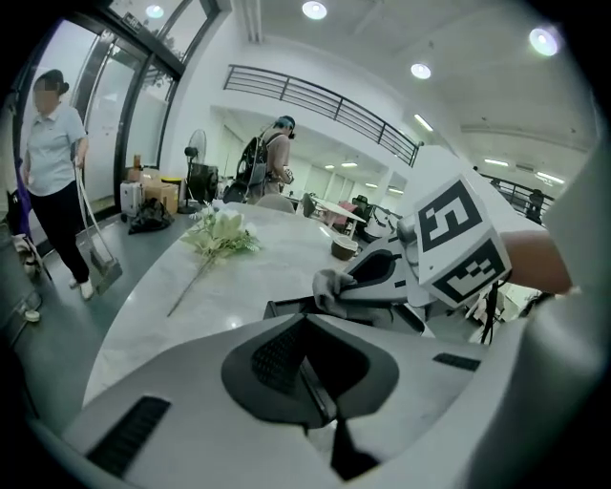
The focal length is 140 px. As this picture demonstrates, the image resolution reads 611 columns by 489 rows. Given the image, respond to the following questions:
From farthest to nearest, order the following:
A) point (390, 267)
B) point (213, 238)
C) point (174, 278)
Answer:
point (213, 238), point (174, 278), point (390, 267)

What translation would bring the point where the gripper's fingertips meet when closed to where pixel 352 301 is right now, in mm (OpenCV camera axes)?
(56, 20, 65)

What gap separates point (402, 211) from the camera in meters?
3.714

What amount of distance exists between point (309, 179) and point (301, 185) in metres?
0.407

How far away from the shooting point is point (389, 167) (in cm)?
359.4

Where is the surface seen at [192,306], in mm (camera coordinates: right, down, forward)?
(-184, 102, 194)

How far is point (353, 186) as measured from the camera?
198.03 inches

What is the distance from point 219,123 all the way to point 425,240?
5.010m

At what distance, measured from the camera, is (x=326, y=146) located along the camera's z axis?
3.726 metres

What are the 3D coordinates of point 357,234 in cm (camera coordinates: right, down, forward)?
(147.8, -27.6, 381.5)

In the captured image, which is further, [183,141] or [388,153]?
[388,153]

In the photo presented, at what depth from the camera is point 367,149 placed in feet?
10.972

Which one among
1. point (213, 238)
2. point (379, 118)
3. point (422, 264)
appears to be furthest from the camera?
point (379, 118)

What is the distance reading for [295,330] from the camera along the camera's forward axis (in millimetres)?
89

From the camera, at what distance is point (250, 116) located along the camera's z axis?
2888 millimetres

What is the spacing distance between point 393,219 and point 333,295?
4.250 metres

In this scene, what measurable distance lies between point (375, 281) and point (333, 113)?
4.455 meters

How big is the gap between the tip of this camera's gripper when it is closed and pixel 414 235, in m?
0.122

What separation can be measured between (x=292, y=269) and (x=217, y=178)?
363.1 cm

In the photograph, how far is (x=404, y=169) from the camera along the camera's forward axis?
3.655 m

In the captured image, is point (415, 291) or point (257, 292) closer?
point (415, 291)

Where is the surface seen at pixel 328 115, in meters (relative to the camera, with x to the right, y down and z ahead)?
(0.647, -3.305, 2.936)

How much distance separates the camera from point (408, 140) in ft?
10.997

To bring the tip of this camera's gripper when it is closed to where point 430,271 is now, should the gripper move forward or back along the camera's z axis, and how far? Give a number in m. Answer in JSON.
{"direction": "back", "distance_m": 0.026}

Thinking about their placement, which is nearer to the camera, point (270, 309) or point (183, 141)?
point (270, 309)

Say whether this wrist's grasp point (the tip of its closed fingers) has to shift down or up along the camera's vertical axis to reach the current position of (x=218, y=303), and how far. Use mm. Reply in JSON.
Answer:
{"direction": "down", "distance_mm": 49}

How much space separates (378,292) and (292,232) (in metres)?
0.526
